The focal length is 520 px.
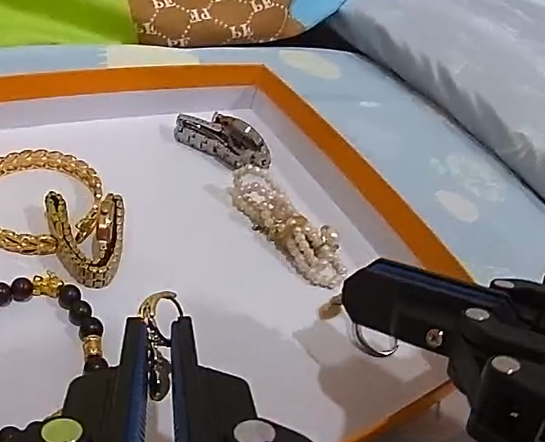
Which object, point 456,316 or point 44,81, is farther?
point 44,81

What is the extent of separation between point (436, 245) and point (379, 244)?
3.4 cm

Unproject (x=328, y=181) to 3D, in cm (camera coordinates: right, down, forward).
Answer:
(3.0, -2.0, 26.9)

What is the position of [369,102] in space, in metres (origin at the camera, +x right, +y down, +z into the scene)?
(0.074, -0.086, 0.376)

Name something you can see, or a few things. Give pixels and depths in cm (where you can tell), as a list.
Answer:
- gold earring [159,312]
- orange box [360,190]: 25.2 cm

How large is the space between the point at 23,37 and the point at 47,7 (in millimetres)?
30

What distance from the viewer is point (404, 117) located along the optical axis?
0.377 m

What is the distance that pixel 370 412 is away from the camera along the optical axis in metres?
0.183

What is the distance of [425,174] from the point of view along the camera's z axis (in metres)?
0.322

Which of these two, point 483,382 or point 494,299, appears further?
point 494,299

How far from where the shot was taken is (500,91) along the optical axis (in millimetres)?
395

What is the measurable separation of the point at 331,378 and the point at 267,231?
7.4 cm

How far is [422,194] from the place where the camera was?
30.3 cm

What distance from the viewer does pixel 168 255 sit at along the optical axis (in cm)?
20.7

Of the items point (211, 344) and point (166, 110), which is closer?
point (211, 344)

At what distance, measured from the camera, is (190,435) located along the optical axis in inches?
3.07

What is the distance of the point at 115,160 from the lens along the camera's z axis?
23.6 centimetres

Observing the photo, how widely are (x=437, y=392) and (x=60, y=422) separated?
5.35 inches
